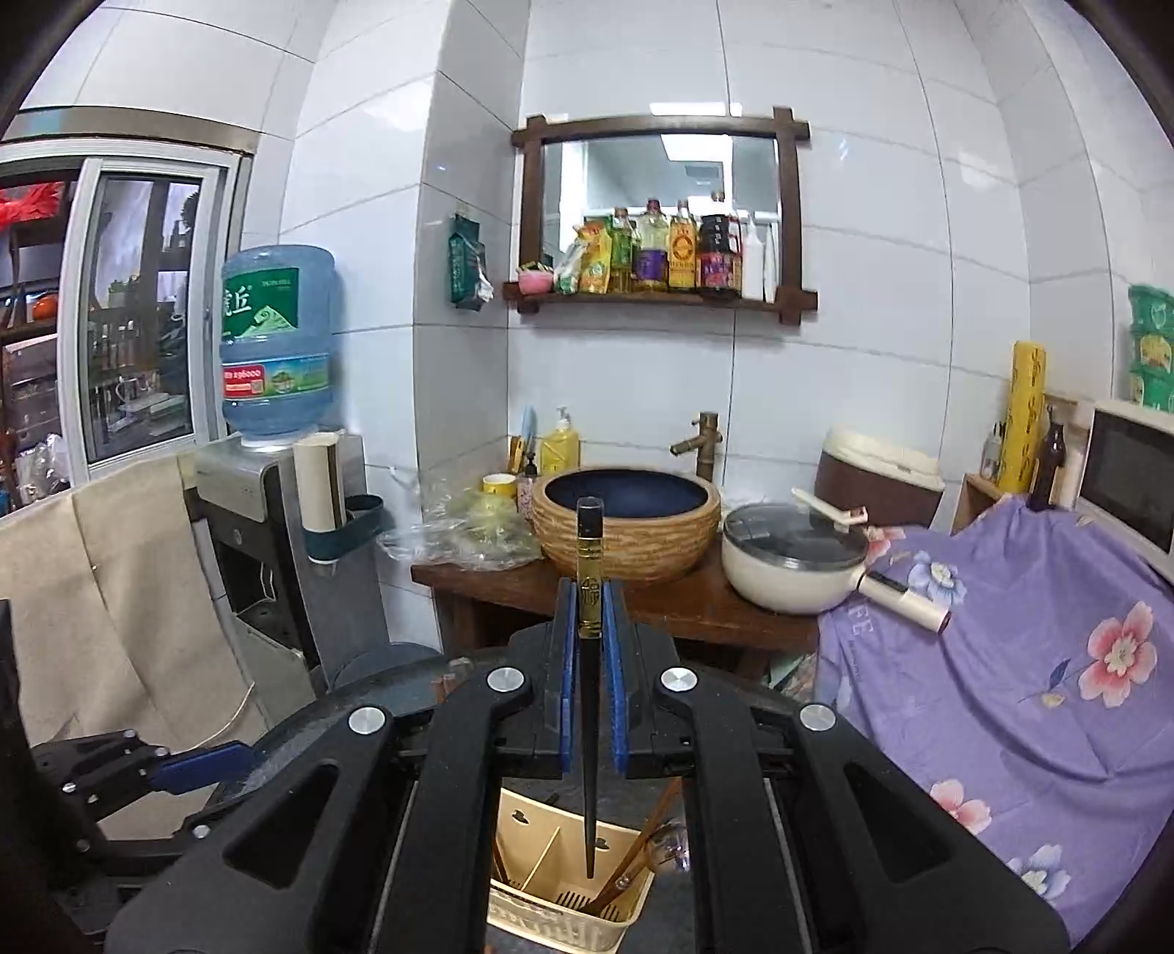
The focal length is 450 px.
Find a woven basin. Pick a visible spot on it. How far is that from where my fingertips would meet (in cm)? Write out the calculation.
Where the fingertips would meet: at (590, 597), depth ≈ 12.9 cm
Woven basin: at (658, 531), depth ≈ 76.1 cm
Ahead = object depth − fingertip depth = 76.1 − 12.9 = 63.2 cm
Right of the fingertips ≈ 12.1 cm
Down from the fingertips ≈ 6.4 cm
Distance = √(ahead² + right² + down²) = √(63.2² + 12.1² + 6.4²) = 64.7 cm
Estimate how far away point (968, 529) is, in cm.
75.2
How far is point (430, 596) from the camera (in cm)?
97.2
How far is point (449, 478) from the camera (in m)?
0.91
